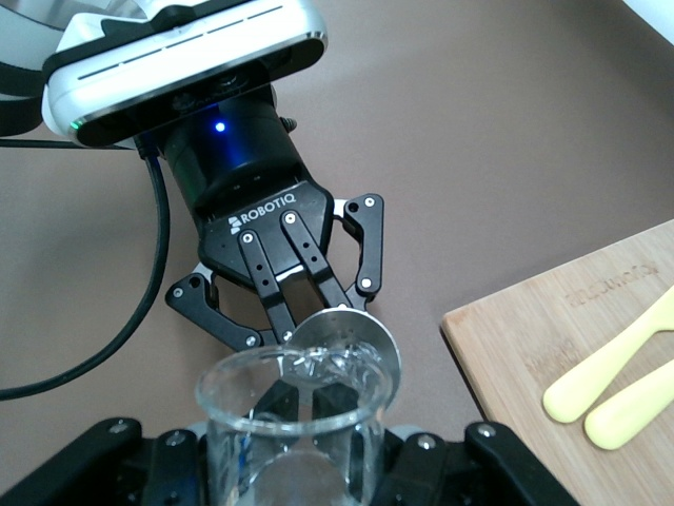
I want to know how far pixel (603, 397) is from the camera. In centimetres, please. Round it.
25 cm
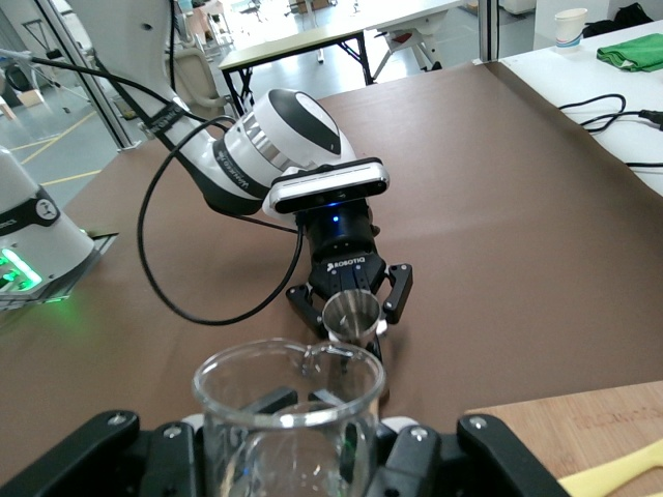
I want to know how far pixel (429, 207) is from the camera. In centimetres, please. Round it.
64 cm
